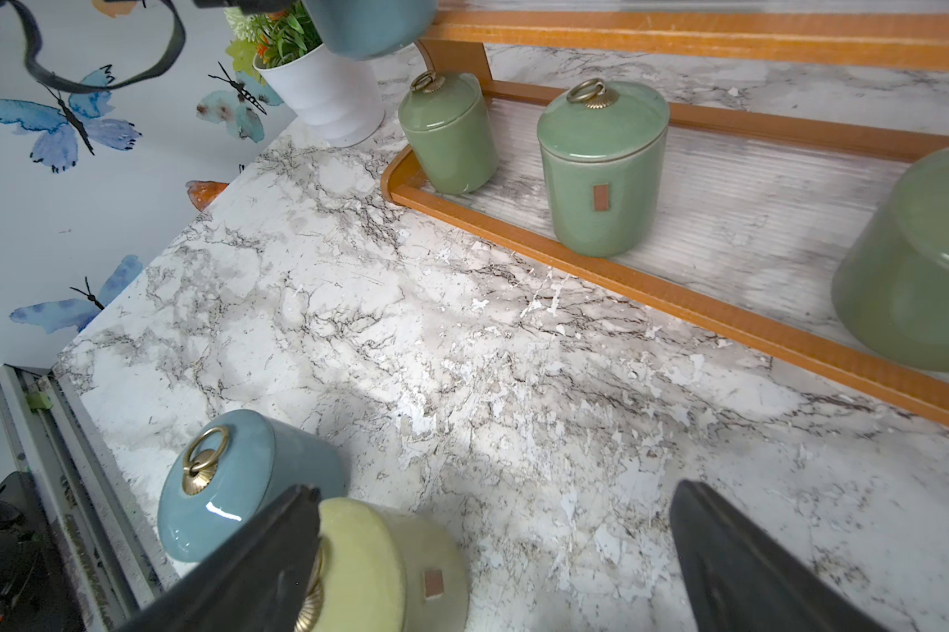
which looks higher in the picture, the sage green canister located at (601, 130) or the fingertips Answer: the sage green canister located at (601, 130)
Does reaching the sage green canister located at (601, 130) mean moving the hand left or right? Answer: right
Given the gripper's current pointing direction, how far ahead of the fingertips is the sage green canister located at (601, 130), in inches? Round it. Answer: 7 in
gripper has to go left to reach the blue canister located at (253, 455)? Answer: yes
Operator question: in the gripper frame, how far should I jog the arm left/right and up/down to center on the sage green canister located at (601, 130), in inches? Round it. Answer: right by 3 in, up by 3 in
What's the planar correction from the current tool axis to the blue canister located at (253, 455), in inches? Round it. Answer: left by 5 in, down by 3 in
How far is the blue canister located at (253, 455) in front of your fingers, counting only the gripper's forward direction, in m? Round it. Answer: 0.09 m
